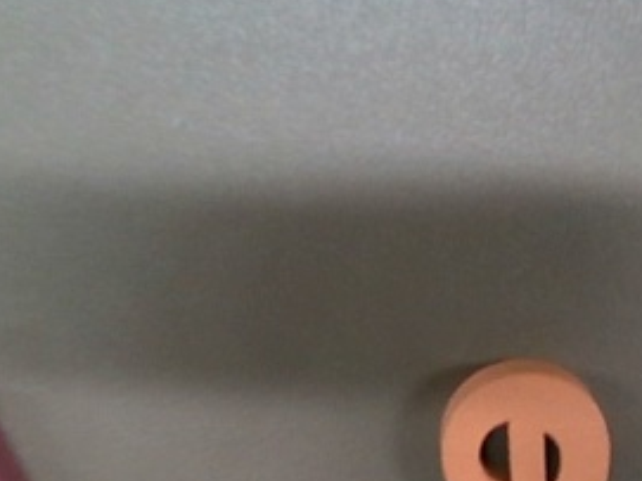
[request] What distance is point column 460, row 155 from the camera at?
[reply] Depth: 13.5 centimetres.
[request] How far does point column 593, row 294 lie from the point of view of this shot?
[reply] Maybe 13.6 centimetres.
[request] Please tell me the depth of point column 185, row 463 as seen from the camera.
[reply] Approximately 14.5 centimetres.
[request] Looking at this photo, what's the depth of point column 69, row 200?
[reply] Estimated at 14.0 centimetres.
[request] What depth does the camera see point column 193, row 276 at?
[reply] It's roughly 14.0 centimetres from the lens.
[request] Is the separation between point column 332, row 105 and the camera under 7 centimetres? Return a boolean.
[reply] False
